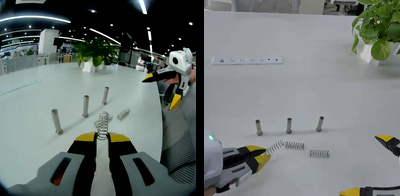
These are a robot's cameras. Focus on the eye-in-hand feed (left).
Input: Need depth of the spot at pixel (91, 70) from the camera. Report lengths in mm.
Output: 677 mm
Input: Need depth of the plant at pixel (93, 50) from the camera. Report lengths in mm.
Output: 551 mm
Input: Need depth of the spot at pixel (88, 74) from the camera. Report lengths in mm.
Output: 605 mm
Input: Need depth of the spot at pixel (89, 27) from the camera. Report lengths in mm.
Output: 3836 mm
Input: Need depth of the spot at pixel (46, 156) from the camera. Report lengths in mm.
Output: 104 mm
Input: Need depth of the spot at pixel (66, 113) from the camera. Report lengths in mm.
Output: 220 mm
